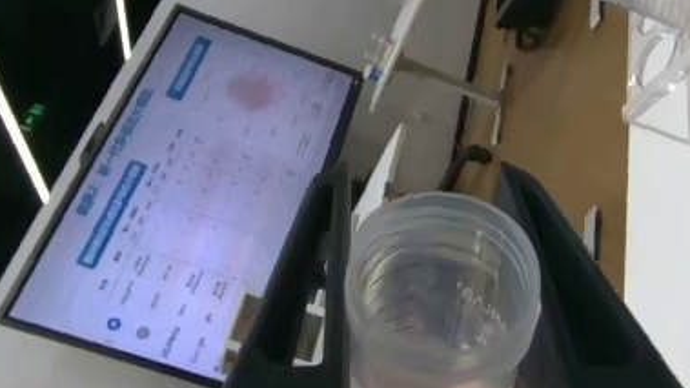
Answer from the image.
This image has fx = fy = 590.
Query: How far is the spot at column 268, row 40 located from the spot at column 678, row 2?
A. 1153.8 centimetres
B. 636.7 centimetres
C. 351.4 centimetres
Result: C
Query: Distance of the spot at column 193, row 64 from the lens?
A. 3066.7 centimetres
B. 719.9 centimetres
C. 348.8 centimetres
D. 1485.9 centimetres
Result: C
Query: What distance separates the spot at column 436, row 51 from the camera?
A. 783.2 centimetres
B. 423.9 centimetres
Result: B
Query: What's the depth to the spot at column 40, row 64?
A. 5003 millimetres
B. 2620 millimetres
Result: A
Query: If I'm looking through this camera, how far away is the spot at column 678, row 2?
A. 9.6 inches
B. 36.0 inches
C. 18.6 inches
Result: A
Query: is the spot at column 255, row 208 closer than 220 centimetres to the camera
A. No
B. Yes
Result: A
